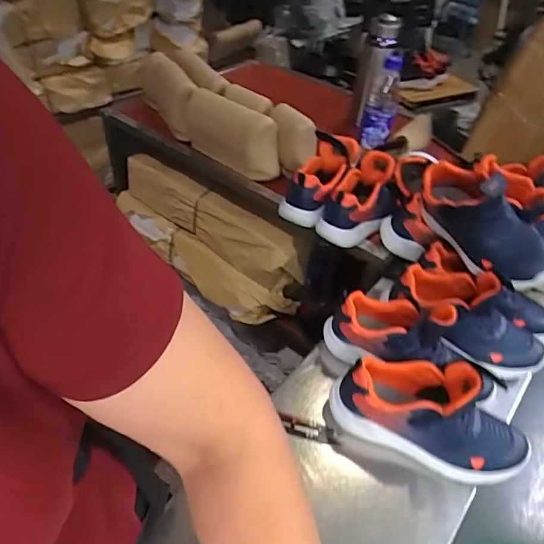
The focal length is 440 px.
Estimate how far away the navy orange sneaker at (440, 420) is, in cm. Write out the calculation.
Edge pixels: (329, 392), (529, 448)
Actual span parallel to the image plane ≈ 24.9 cm
Span in the image = √((529 − 329)² + (448 − 392)²) = 208 px
Distance = focal length × actual span ÷ span in the image = 440 × 24.9 ÷ 208 = 52.7 cm
